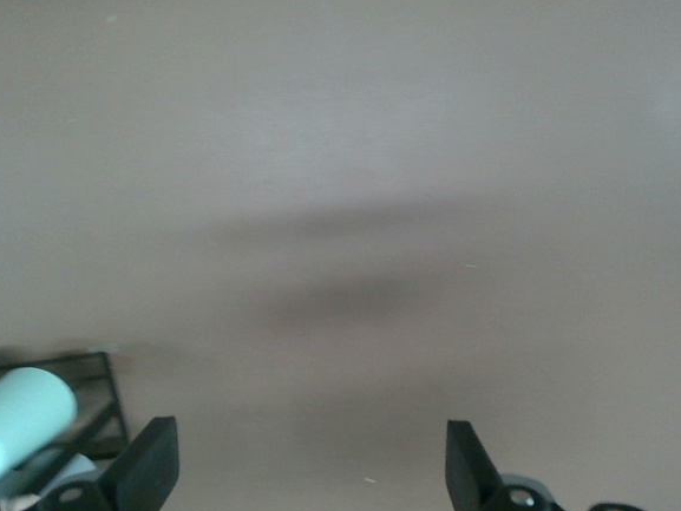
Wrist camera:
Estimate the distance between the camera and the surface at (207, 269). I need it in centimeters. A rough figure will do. about 51cm
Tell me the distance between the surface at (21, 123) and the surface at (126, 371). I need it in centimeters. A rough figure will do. about 29cm
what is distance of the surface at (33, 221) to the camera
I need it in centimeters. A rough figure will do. about 50cm
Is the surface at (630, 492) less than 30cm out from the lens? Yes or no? no
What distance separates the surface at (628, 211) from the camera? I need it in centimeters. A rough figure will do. about 50cm
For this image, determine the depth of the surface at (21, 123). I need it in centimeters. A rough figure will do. about 48cm
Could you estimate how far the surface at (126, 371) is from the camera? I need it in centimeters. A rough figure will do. about 53cm
